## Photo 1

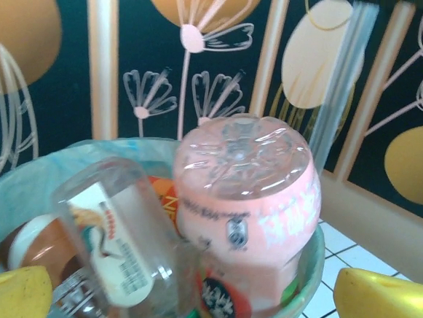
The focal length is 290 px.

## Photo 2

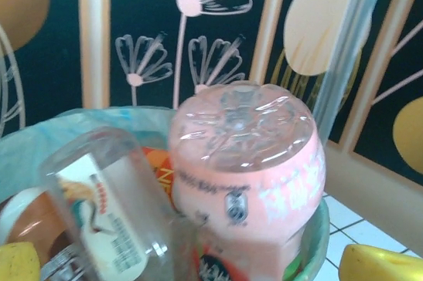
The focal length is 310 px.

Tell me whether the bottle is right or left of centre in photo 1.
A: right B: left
B
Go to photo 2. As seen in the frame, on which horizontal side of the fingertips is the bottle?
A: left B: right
A
